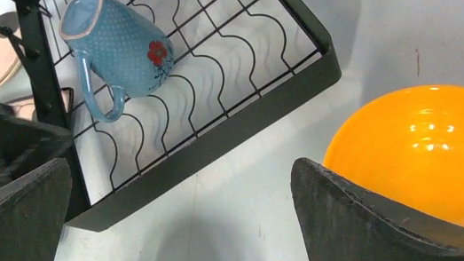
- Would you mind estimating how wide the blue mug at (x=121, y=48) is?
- Approx. 8.4 cm
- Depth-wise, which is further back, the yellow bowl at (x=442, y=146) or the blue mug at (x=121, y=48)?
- The blue mug
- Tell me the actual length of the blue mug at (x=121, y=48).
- Approx. 11.8 cm
